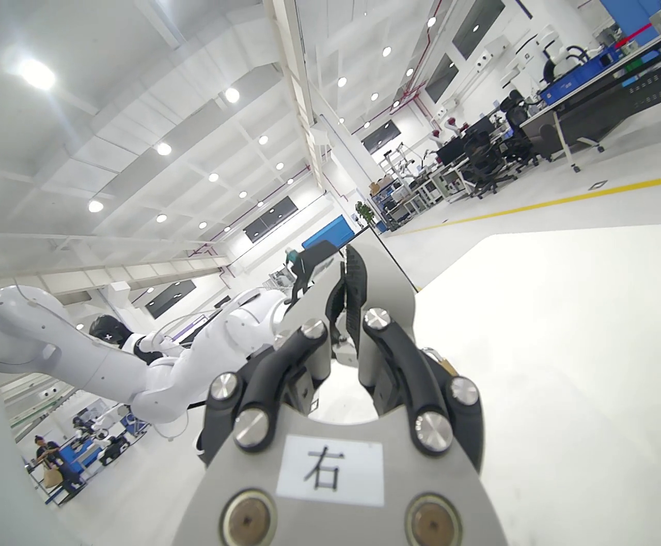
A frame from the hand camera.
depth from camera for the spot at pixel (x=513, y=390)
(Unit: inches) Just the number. 10.1
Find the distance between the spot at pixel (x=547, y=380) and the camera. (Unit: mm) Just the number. 239
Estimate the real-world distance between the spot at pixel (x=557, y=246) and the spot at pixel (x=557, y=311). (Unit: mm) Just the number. 166
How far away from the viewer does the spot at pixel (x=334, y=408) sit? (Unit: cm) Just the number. 47.6
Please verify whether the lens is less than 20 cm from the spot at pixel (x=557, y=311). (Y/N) N
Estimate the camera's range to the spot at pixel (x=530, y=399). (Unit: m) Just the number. 0.236
